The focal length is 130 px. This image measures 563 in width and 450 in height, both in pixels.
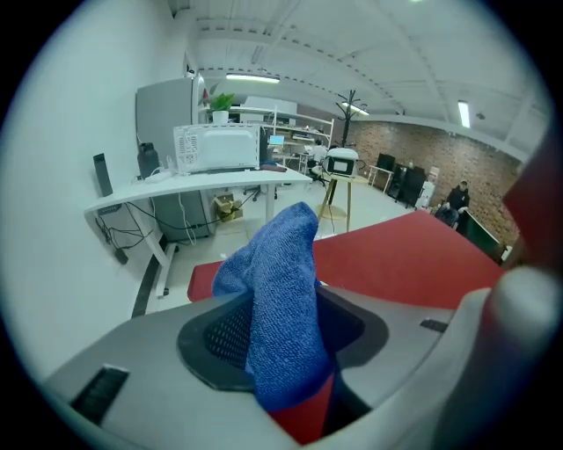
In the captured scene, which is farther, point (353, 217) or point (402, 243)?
point (353, 217)

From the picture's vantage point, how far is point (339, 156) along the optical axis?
110.5 centimetres

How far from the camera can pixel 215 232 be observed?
1443 mm

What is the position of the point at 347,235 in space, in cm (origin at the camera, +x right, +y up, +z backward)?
(16.5, -3.4, -32.1)

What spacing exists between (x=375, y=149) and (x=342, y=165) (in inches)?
184.59

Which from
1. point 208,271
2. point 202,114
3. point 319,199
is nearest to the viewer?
point 208,271

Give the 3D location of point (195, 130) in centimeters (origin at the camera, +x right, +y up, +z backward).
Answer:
(-44.9, 48.0, -53.5)

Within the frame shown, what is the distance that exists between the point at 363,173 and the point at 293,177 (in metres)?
5.395

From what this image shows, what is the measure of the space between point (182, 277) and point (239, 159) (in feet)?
3.412

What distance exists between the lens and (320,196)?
2.758 m

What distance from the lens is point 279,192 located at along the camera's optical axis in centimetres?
268.5

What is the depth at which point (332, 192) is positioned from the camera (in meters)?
1.873

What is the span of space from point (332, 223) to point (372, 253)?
1.654m

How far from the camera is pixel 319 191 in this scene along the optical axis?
3.069 m

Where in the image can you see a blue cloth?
(280, 291)

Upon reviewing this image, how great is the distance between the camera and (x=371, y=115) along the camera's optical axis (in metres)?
3.674

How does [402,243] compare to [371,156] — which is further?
[371,156]

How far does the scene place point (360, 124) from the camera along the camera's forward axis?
169.25 inches
